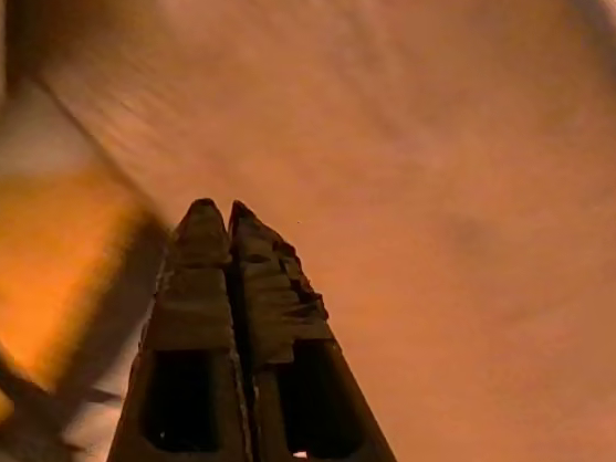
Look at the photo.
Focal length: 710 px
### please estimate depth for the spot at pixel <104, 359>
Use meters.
approx. 0.753 meters

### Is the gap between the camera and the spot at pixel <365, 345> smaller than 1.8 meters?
yes

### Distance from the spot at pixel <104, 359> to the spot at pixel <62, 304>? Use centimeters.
approx. 7.9 centimeters

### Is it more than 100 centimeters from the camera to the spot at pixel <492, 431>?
no

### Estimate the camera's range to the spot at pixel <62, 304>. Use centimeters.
approx. 72.7 centimeters

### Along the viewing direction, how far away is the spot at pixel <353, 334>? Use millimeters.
approx. 781 millimeters

